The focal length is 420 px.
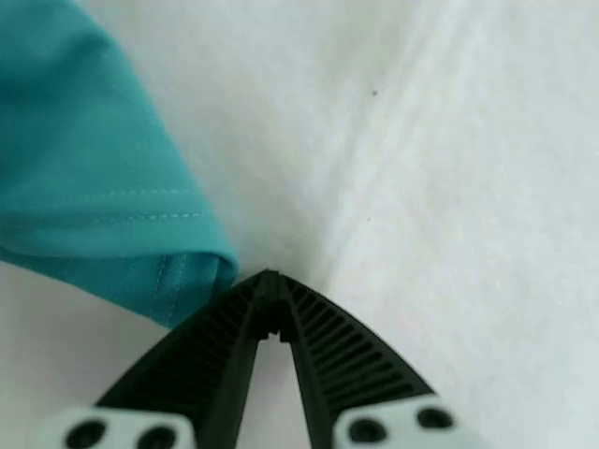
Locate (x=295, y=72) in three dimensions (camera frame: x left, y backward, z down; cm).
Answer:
(0.1, -12.6, -4.5)

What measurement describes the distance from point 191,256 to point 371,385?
0.216 ft

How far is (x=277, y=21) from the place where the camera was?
123mm

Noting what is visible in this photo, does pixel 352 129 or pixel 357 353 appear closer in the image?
pixel 357 353

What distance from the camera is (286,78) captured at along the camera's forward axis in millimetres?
128

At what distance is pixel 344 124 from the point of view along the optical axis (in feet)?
0.419

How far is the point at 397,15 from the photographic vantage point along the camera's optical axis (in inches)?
4.70

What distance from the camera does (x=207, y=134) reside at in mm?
134

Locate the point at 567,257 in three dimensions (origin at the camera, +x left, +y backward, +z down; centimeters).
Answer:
(-8.6, -13.7, 1.1)

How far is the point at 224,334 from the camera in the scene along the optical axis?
0.102m

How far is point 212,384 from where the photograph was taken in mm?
87

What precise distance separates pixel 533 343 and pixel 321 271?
0.251ft

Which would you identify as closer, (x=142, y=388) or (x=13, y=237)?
(x=142, y=388)

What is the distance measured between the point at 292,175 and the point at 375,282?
0.152ft

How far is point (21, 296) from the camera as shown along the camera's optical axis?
14.5 cm

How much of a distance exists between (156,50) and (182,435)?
108 mm

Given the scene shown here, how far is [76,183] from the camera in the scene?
0.383ft

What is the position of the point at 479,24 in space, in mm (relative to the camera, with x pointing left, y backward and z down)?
(-53, -124, -58)

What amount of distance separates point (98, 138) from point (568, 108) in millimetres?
135

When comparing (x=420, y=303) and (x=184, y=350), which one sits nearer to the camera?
(x=184, y=350)
